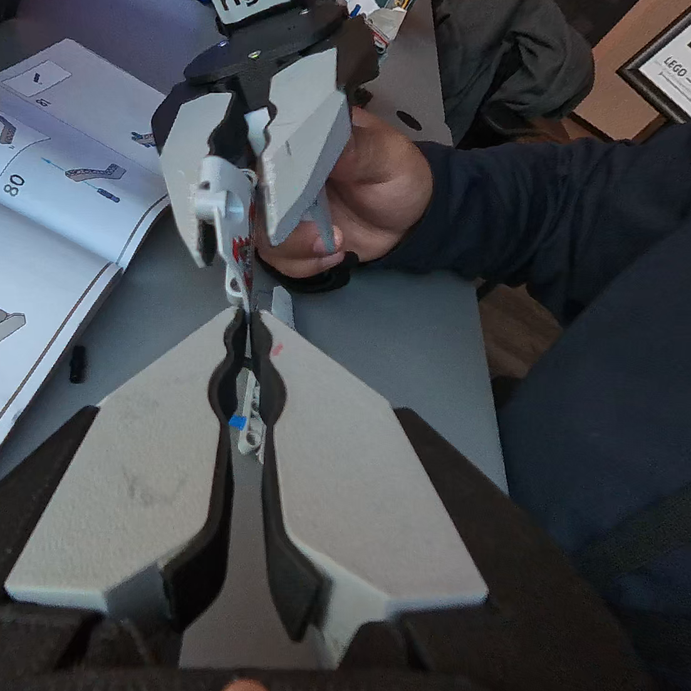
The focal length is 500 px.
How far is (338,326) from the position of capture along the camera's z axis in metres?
0.299

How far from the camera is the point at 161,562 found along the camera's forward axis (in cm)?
6.3

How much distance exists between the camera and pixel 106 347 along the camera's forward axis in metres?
0.200

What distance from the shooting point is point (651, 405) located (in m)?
0.274

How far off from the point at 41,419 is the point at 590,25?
1.582 metres

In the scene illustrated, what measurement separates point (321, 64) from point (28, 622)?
7.65 inches

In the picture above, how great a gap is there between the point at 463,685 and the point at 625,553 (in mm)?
230

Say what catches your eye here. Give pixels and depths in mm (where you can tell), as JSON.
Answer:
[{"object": "grey table", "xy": [398, 378], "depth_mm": 301}, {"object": "panel", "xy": [222, 202], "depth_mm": 127}, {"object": "slim grey lego assembly", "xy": [249, 416]}]

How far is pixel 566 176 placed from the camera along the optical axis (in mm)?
388

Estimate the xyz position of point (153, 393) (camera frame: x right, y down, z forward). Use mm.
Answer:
(-38, 10, 93)

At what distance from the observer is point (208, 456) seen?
0.082 meters

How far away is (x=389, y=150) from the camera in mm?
251

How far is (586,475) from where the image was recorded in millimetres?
277

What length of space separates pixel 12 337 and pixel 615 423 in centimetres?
28.0

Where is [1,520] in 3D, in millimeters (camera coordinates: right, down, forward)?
(-50, 26, 64)
